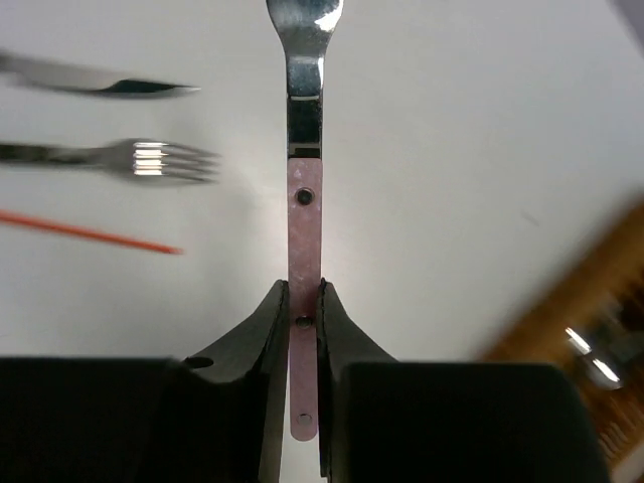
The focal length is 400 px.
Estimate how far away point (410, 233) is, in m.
0.313
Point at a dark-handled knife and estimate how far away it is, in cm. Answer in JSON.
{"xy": [45, 74], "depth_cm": 25.8}
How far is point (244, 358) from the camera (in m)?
0.078
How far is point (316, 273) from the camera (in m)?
0.131
